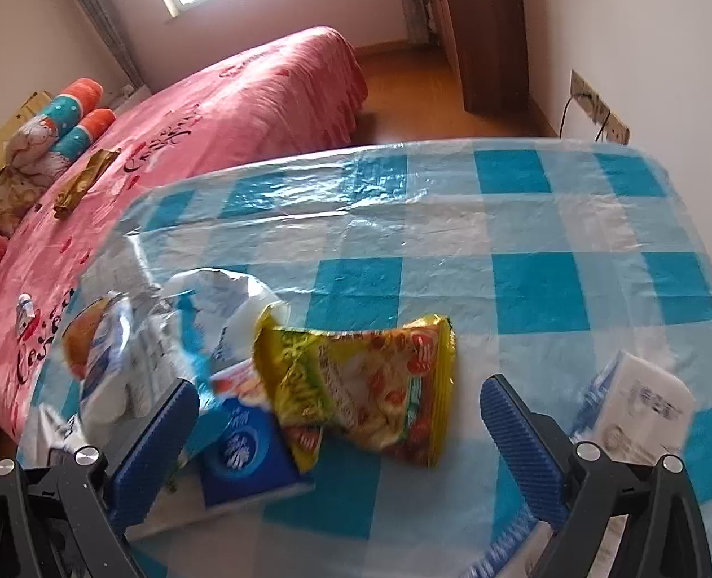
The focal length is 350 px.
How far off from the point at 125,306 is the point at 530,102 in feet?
5.29

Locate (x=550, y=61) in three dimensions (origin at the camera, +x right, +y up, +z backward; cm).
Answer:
(67.8, 77.5, -86.5)

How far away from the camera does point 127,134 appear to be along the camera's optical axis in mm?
1126

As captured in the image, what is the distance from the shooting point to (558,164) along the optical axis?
23.6 cm

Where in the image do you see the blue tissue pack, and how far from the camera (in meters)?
(250, 458), 0.144 meters

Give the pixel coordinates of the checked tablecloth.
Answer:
[509,227]

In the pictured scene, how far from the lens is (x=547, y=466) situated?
0.215 ft

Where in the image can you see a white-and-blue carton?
[639,418]

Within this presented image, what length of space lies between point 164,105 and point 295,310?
4.746ft

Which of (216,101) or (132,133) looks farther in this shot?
(132,133)

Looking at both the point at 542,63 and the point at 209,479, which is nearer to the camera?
the point at 209,479

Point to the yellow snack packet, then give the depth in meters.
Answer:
[368, 385], 0.157 meters

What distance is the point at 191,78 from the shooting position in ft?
4.55

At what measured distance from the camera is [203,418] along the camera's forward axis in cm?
13.9

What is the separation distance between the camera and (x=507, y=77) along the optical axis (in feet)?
3.86

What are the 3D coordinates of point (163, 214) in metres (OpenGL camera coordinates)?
(-0.210, 0.081, -0.334)

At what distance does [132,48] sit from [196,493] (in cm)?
329.8

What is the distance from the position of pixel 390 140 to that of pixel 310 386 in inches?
53.72

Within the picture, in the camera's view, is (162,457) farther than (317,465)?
No

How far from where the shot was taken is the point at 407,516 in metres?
0.14

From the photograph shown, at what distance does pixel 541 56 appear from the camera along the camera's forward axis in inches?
36.65
